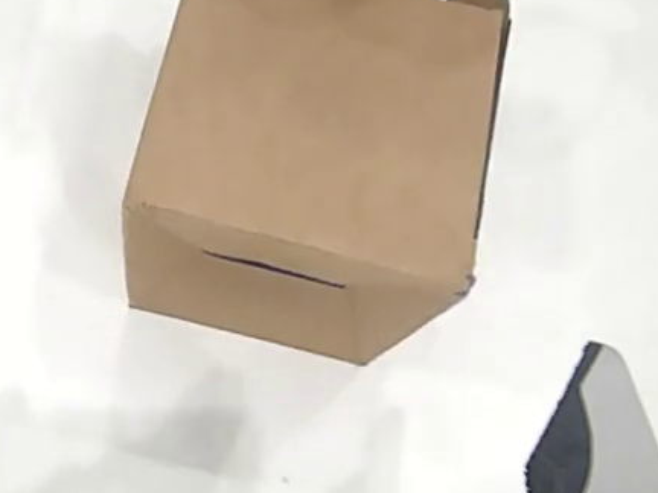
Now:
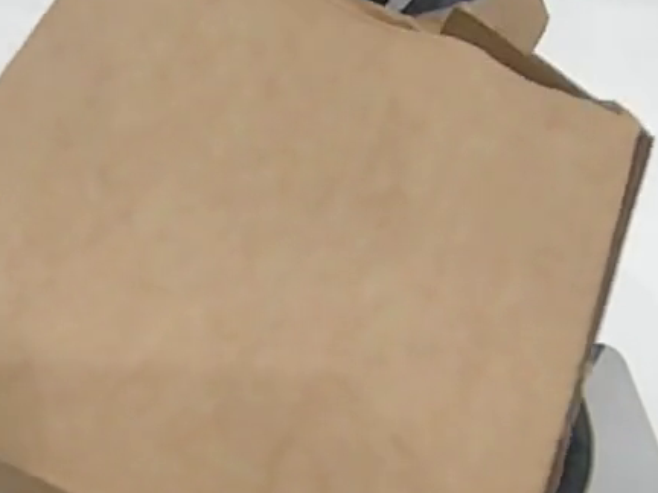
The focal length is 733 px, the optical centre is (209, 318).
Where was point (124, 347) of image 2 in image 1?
[313, 188]
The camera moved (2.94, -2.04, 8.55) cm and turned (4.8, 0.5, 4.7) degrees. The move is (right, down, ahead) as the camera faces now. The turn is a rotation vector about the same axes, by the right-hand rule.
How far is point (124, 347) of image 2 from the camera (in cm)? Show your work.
Same point in image 1: (313, 188)
Lens distortion: small
Without the rotation = (313, 188) rotated by (-4.8, -0.5, -4.7) degrees = (297, 243)
Shift in x = 297 - 124 = 173 px
Pixels from centre = 297 - 209 = 88 px
Depth = (focal length · move right - pixels from centre · move ahead) / shift = (733 · 2.94 - 88 · 8.55) / 173 = (2155.02 - 752.4) / 173 = 1402.62 / 173 = 8.1 cm
